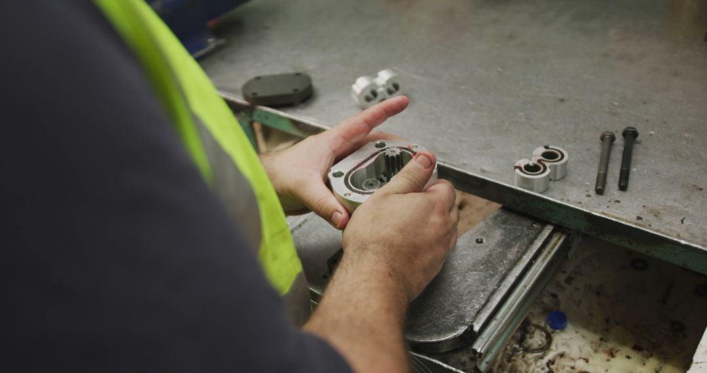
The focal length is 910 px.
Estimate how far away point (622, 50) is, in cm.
126.6
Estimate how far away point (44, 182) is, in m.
0.59
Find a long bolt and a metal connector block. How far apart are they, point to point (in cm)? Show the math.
Long bolt: pixel (626, 157), depth ≈ 100.7 cm
Metal connector block: pixel (371, 169), depth ≈ 99.1 cm
Gap across the image ≈ 28.3 cm
Depth gap = 100.7 - 99.1 = 1.6 cm
Total distance = sqrt(gap across the image^2 + depth gap^2) = sqrt(28.3^2 + 1.6^2) = 28.3 cm
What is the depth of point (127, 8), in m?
0.65
